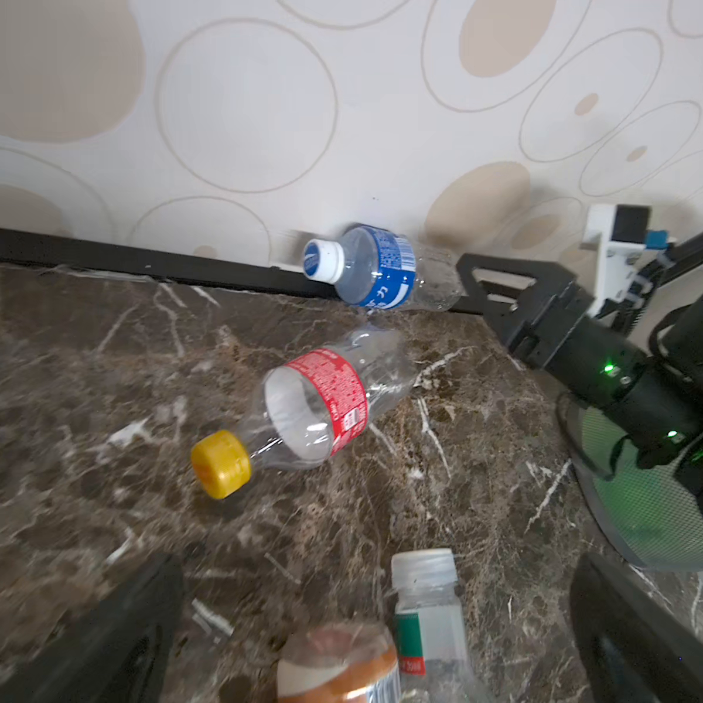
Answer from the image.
tool tip to the red-labelled bottle at (x=313, y=408) along axis: 124mm
the red-labelled bottle at (x=313, y=408) horizontal side vs hand: left
